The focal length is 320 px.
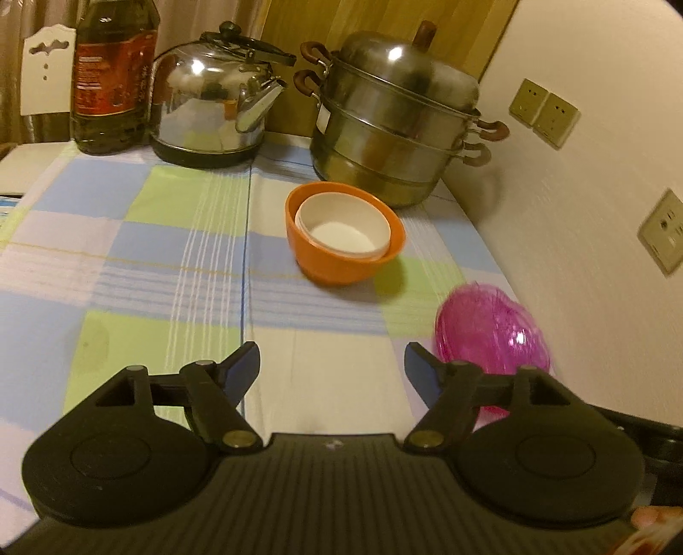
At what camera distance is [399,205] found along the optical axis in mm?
547

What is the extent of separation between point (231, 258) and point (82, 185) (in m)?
0.294

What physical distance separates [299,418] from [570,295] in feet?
1.479

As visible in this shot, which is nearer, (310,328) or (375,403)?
(375,403)

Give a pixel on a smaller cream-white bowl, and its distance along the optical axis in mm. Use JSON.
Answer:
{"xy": [341, 228], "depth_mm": 446}

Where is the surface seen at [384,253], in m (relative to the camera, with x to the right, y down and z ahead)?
(0.059, -0.020, 0.367)

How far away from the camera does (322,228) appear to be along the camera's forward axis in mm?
437

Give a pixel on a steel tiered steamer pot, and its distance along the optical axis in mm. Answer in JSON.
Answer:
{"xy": [393, 124], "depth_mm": 433}

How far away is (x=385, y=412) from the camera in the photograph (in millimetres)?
303

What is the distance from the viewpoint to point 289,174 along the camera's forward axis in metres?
0.556

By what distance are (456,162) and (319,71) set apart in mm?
399

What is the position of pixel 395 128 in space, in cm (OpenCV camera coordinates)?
(9.2, -21.2, 43.6)

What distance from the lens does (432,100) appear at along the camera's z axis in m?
0.398

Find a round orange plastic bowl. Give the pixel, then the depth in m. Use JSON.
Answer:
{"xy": [337, 260], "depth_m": 0.332}

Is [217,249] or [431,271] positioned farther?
[431,271]

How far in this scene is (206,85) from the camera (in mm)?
403

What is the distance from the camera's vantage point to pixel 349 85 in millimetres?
428

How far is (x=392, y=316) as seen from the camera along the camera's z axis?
39.8cm

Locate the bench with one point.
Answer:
(47, 82)

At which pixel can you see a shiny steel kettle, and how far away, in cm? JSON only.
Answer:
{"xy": [209, 106], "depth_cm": 42.6}

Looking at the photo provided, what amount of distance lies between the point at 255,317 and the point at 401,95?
1.173 ft

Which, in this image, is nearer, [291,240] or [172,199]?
[291,240]
